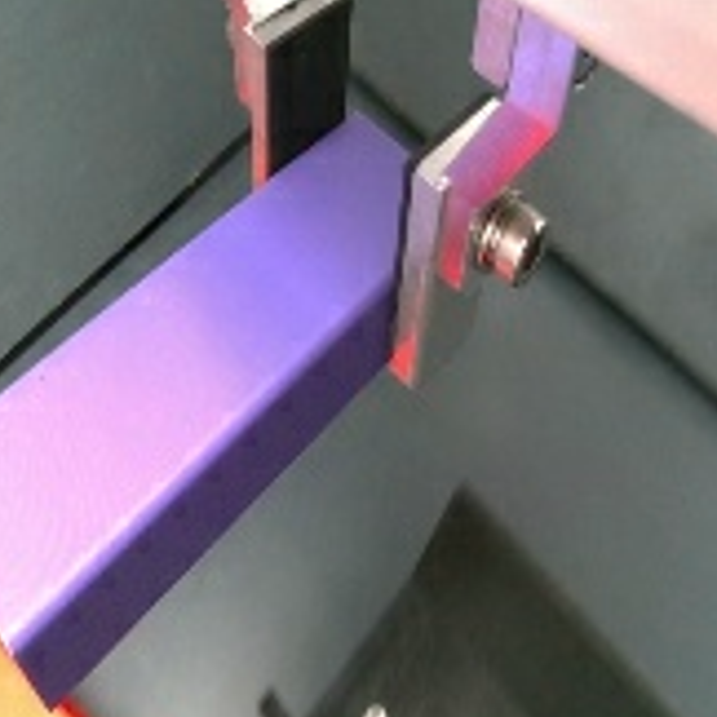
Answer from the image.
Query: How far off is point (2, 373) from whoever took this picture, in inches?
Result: About 13.7 in.
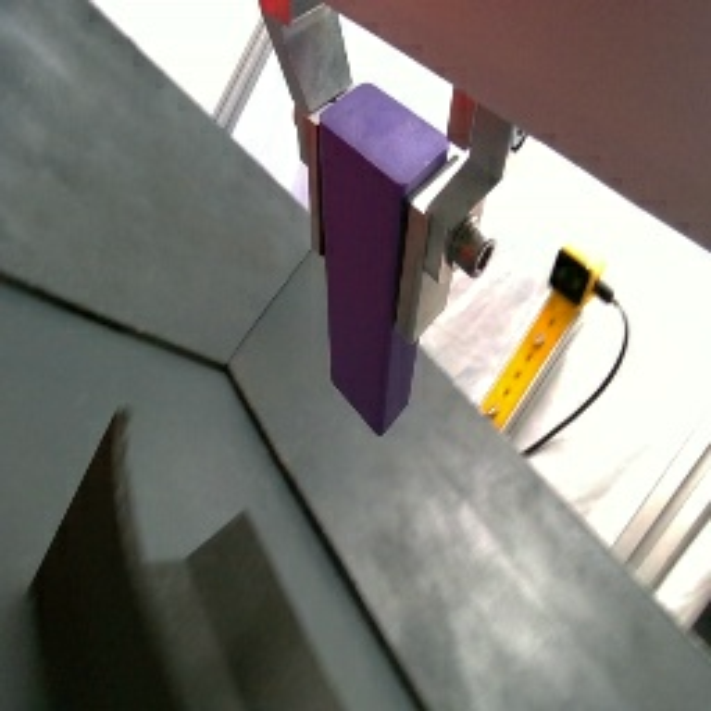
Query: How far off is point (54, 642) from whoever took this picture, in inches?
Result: About 6.7 in.
